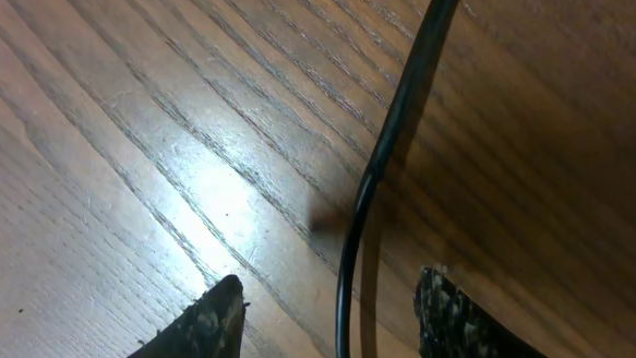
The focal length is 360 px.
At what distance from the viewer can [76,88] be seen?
121 millimetres

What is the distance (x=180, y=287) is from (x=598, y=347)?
140 millimetres

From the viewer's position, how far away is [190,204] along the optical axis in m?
0.123

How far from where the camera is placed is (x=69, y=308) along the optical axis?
0.499 ft

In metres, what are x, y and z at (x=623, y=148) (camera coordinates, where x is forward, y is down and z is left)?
(0.089, -0.008, -0.078)

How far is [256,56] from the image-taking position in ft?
0.340

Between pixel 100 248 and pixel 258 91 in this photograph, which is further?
pixel 100 248

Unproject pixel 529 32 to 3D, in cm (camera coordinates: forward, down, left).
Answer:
(8.7, -3.6, -5.2)

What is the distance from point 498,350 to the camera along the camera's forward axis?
61 millimetres

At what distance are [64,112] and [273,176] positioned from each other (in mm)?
79

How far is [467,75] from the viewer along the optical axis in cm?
9.3

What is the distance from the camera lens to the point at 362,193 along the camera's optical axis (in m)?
0.107

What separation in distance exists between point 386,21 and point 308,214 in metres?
0.061

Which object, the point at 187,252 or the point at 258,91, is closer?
the point at 258,91

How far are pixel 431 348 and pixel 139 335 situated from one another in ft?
0.404

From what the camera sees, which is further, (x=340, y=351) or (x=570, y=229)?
(x=340, y=351)

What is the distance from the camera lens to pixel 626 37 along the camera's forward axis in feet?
0.271

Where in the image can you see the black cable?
[395, 128]
